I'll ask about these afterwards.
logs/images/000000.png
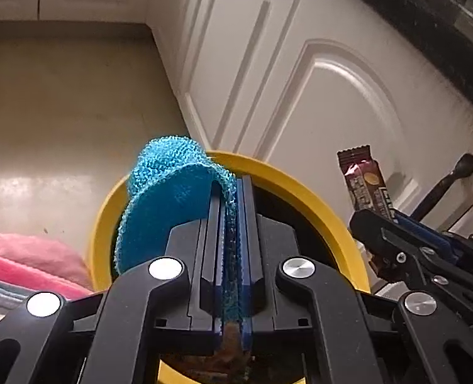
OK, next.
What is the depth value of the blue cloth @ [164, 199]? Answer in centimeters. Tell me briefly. Estimated at 11.3 cm.
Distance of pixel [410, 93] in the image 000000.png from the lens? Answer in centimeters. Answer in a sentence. The depth is 38.3 cm.
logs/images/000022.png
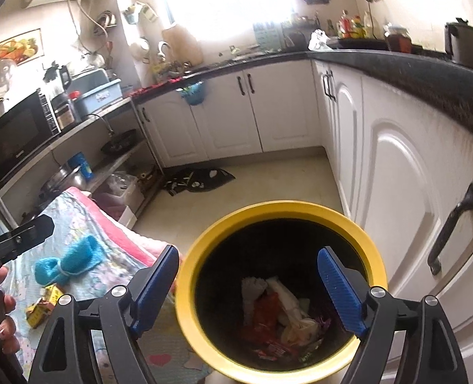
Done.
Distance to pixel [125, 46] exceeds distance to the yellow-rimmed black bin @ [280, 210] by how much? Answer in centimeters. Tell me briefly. by 96.7 cm
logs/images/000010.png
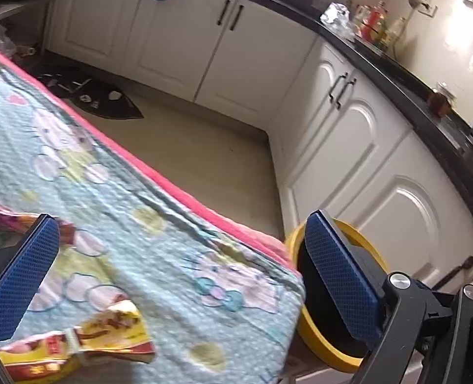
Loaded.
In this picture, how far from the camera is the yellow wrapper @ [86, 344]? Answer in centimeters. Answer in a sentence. Its depth is about 17.0 cm.
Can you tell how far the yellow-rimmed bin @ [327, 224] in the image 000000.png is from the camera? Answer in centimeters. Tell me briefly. 42.0 cm or so.
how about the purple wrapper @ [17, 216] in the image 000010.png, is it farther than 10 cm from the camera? yes
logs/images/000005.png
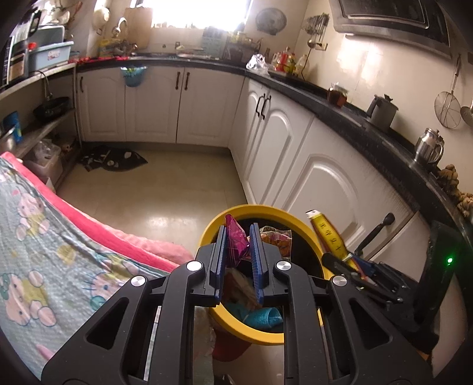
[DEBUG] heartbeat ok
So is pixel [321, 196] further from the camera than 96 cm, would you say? no
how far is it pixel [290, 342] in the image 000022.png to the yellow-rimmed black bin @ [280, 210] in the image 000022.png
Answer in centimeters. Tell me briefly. 25.7 cm
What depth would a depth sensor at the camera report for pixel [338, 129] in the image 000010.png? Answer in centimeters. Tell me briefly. 96.6 cm from the camera.
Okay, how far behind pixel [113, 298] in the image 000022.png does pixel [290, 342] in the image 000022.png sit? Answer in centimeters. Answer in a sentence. Pixel [290, 342] in the image 000022.png sits 24.4 cm further back.
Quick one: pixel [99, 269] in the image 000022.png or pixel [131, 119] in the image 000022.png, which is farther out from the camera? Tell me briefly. Pixel [131, 119] in the image 000022.png, by depth.
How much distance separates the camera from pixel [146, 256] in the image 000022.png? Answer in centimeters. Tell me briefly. Somewhere near 26.5 cm.
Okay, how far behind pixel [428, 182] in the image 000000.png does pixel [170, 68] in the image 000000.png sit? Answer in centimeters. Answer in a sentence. That's about 75.0 cm.
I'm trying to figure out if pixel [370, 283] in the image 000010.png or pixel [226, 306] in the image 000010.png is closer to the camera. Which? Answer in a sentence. That would be pixel [370, 283] in the image 000010.png.
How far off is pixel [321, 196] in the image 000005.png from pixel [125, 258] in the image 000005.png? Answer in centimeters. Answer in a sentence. My estimate is 46.1 cm.
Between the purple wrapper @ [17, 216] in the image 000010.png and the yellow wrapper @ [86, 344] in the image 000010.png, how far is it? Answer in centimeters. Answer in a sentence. It's about 11.7 cm.
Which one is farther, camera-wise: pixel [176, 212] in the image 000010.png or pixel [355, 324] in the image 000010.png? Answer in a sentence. That's pixel [176, 212] in the image 000010.png.
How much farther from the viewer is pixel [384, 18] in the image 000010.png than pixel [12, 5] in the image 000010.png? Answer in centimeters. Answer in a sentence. It's 57.4 cm deeper.
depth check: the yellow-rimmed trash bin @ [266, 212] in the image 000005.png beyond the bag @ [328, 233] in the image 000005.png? yes
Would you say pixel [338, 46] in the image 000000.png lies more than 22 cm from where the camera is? yes
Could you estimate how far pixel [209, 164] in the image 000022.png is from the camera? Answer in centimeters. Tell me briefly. Around 159.0 cm.
